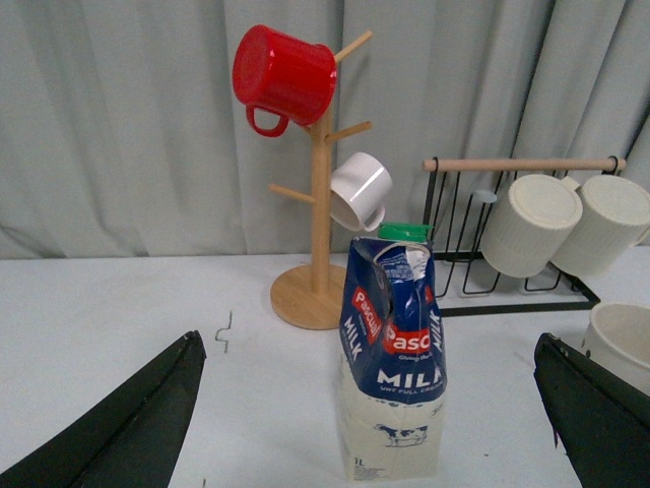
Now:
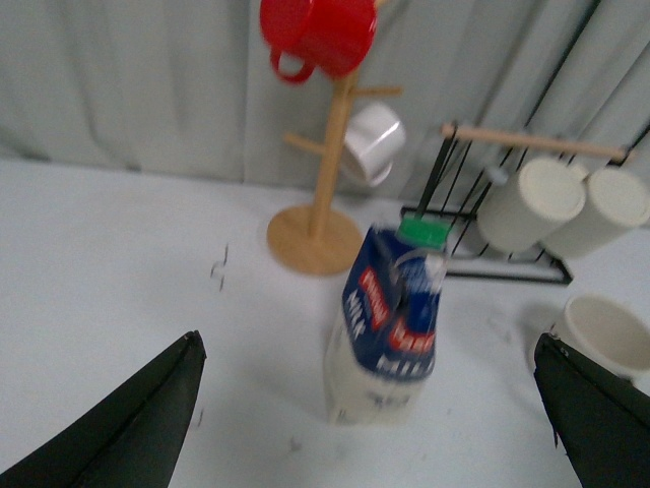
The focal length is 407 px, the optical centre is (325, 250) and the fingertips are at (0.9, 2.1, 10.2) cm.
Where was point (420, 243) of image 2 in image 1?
[399, 238]
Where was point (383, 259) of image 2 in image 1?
[368, 270]
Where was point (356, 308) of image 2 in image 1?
[353, 332]
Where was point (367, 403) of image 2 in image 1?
[381, 439]
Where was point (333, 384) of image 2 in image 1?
[345, 432]
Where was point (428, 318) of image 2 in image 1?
[416, 310]
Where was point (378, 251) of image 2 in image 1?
[362, 261]
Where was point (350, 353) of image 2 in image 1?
[352, 381]
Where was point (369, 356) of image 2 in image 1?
[368, 377]
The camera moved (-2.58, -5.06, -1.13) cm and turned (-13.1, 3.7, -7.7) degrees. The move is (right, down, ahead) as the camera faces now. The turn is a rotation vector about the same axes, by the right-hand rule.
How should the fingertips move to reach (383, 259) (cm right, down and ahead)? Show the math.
Match in image 1: (368, 270)
Lens distortion: small
With the camera's turn undone = (368, 270) rotated by (13.1, -3.7, 7.7) degrees = (345, 180)
Parallax in y = 180 - 259 = -79 px
Pixels from centre = 180 - 250 = -70 px
Depth = (focal length × move down - pixels from centre × move ahead) / parallax = (407 × (-5.06) - (-70) × (-1.13)) / (-79) = (-2059.42 - 79.1) / (-79) = -2138.52 / (-79) = 27.1 cm
Right of the camera = (x - centre x) × depth / focal length = (383 - 325) × 27.1 / 407 = 3.9 cm
Down from the camera = (y - centre y) × depth / focal length = (259 - 250) × 27.1 / 407 = 0.6 cm
Offset = (right, down, depth) - fingertips = (3.9, 0.6, 27.1) - (0.9, 2.1, 10.2) = (3.0, -1.5, 16.9) cm
Is that point where the fingertips would close? no
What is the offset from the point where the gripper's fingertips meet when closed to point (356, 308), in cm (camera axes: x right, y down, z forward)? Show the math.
Match in image 1: (353, 332)
Lens distortion: small
With the camera's turn undone = (353, 332) rotated by (13.1, -3.7, 7.7) degrees = (322, 239)
Parallax in y = 239 - 308 = -69 px
Pixels from centre = 239 - 250 = -11 px
Depth = (focal length × move down - pixels from centre × move ahead) / parallax = (407 × (-5.06) - (-11) × (-1.13)) / (-69) = (-2059.42 - 12.43) / (-69) = -2071.85 / (-69) = 30.0 cm
Right of the camera = (x - centre x) × depth / focal length = (356 - 325) × 30.0 / 407 = 2.3 cm
Down from the camera = (y - centre y) × depth / focal length = (308 - 250) × 30.0 / 407 = 4.3 cm
Offset = (right, down, depth) - fingertips = (2.3, 4.3, 30.0) - (0.9, 2.1, 10.2) = (1.4, 2.2, 19.8) cm
Is that point where the fingertips would close? no
